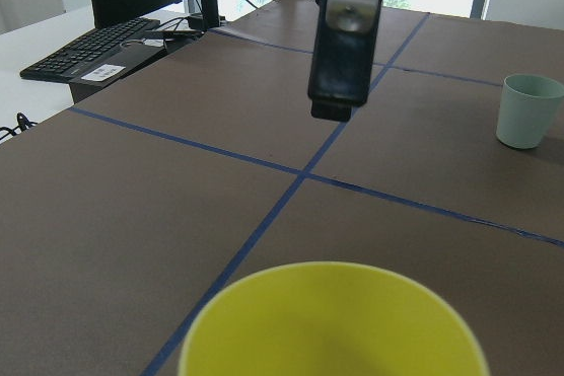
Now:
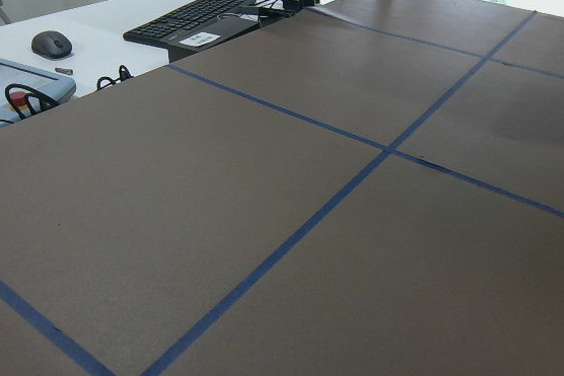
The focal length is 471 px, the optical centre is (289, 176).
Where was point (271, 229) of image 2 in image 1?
[193, 278]
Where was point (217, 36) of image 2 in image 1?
[121, 68]
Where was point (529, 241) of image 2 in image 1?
[440, 251]
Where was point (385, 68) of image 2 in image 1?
[294, 87]
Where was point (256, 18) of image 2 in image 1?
[161, 43]
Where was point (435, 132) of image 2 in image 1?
[346, 149]
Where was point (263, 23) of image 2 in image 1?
[168, 49]
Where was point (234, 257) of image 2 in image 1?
[158, 316]
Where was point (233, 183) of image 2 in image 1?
[150, 233]
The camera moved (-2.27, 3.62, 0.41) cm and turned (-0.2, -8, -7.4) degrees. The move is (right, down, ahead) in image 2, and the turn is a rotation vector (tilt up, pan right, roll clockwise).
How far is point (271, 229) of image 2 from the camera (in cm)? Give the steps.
In image 1: (193, 278)
Lens distortion: small
Corrected for the turn = (193, 278) rotated by (0.2, 8, 7.4) degrees = (248, 266)
Shift in y = 266 - 229 = 37 px
Pixels from centre = 266 - 176 = 90 px
Depth = (focal length * move down - pixels from centre * move ahead) / shift = (471 * 3.62 - 90 * 0.41) / 37 = (1705.02 - 36.9) / 37 = 1668.12 / 37 = 45.1 cm
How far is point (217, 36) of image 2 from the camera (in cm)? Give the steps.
In image 1: (121, 68)
Lens distortion: small
Corrected for the turn = (121, 68) rotated by (0.2, 8, 7.4) degrees = (206, 54)
Shift in y = 54 - 36 = 18 px
Pixels from centre = 54 - 176 = -122 px
Depth = (focal length * move down - pixels from centre * move ahead) / shift = (471 * 3.62 - (-122) * 0.41) / 18 = (1705.02 - (-50.02)) / 18 = 1755.04 / 18 = 97.5 cm
